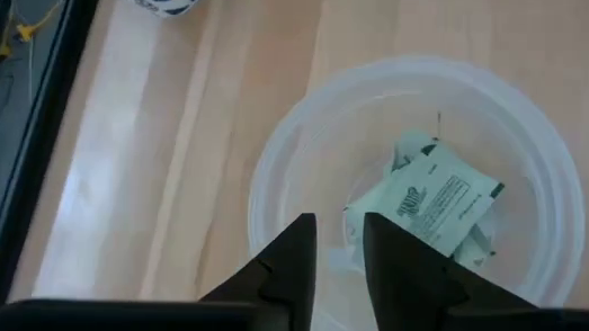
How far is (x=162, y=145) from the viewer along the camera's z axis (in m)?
0.252

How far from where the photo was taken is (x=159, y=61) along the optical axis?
0.278 meters

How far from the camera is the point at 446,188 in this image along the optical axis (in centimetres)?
15.2

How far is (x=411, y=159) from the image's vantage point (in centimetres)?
16.4

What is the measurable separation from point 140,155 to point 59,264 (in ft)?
0.338

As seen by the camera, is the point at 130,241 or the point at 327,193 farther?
the point at 130,241

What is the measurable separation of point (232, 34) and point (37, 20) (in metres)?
2.907

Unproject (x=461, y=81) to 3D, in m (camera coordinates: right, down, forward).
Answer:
(0.055, -0.028, 0.120)

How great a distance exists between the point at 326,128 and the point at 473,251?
0.254 feet

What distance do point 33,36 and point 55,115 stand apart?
8.972 feet

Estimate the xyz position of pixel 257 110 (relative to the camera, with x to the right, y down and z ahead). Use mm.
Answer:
(-23, -33, 222)

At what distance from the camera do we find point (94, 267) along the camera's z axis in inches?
9.85

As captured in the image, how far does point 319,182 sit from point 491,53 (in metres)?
0.102

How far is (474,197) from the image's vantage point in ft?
0.480

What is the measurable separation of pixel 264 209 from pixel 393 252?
0.072 m

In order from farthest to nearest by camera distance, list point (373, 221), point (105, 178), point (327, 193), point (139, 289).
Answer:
point (105, 178)
point (139, 289)
point (327, 193)
point (373, 221)

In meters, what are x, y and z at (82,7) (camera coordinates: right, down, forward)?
(-0.198, -0.148, 0.340)

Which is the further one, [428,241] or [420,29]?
[420,29]

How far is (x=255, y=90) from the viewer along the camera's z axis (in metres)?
0.227

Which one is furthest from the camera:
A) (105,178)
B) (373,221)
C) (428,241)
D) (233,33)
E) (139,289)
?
(105,178)

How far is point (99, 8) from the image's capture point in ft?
1.114

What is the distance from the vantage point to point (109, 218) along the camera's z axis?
0.256 metres

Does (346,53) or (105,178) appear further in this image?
(105,178)
